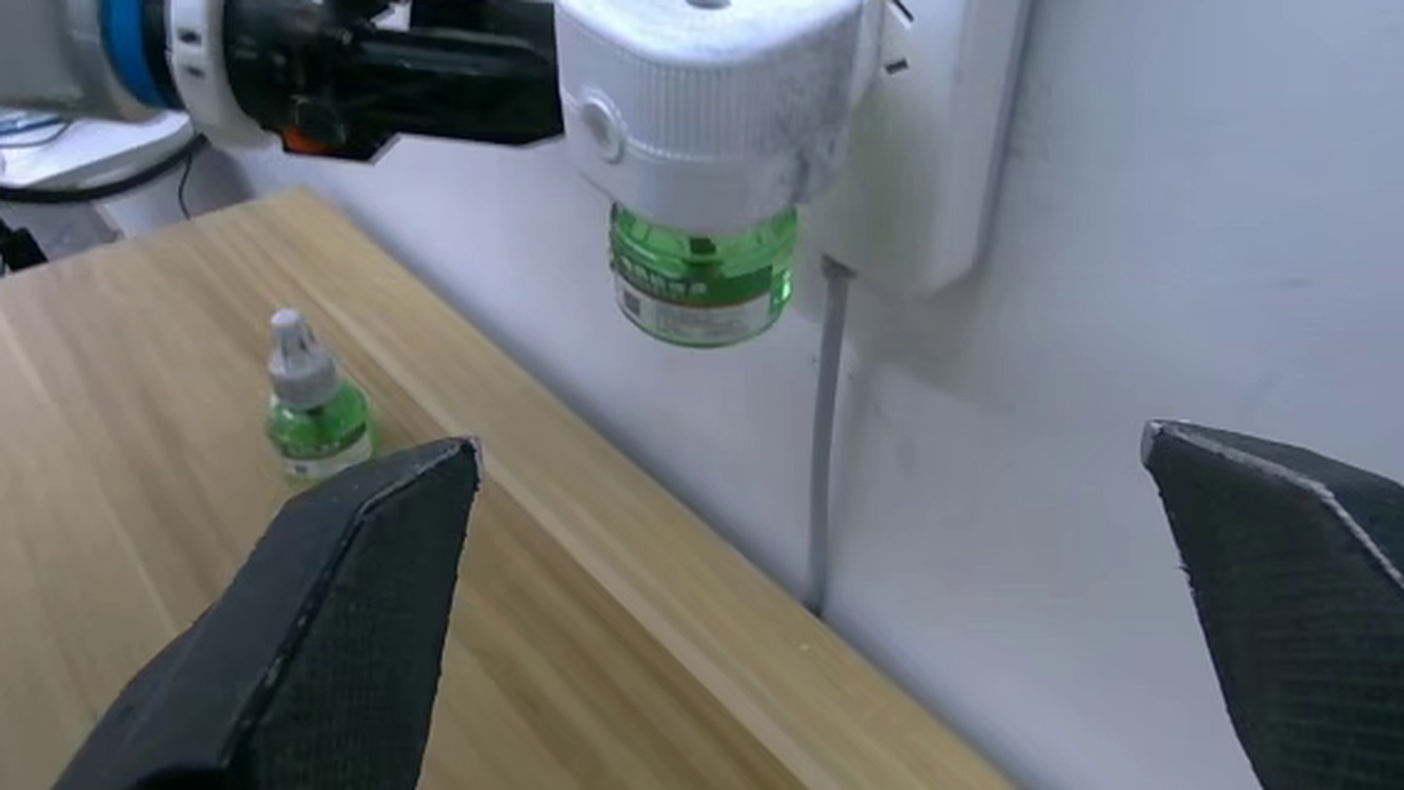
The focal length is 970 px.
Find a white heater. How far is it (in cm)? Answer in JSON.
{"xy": [702, 60], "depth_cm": 17.4}
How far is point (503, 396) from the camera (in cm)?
48.0
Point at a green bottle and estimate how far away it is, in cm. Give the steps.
Pixel: (702, 274)
Opposite edges: (615, 274), (791, 281)
Size in the image = √((791 - 615)² + (281 - 274)²) = 176 px
Actual size ≈ 4.1 cm
Distance from the camera = focal length · actual size / size in the image = 970 · 4.1 / 176 = 22.6 cm
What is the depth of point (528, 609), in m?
0.38
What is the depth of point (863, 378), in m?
0.34
